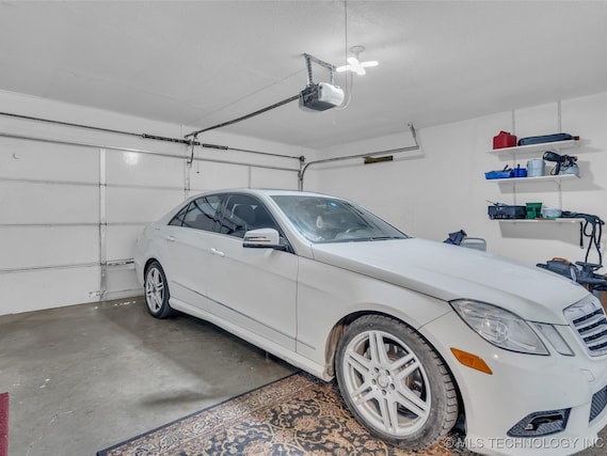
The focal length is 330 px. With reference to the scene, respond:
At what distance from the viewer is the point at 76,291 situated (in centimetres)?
438

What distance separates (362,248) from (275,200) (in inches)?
32.1

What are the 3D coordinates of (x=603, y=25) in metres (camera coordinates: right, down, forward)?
(2.34, -1.58, 2.58)

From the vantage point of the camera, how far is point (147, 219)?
505cm

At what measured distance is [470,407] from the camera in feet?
4.48

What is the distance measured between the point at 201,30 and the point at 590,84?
170 inches

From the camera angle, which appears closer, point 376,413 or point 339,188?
point 376,413

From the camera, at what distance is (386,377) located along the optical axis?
1630 millimetres

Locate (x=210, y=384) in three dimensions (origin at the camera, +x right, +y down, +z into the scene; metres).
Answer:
(-0.64, 1.08, 2.24)

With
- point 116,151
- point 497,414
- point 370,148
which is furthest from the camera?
point 370,148

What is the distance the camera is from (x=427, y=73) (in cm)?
344

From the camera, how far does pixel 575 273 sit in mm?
3691

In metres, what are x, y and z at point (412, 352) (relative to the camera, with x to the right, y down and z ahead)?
(0.51, 0.58, 1.53)

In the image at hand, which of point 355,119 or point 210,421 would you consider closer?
point 210,421

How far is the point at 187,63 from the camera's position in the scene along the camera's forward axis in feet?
10.4

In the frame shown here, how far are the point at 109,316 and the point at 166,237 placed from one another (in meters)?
1.43

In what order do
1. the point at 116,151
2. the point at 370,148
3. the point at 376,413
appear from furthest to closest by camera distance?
1. the point at 370,148
2. the point at 116,151
3. the point at 376,413

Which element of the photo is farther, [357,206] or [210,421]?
[357,206]

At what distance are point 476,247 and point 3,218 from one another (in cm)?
578

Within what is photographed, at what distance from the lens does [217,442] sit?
1.65 metres

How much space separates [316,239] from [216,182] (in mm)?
4215

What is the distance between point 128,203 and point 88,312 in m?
1.65

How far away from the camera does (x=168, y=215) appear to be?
350 centimetres
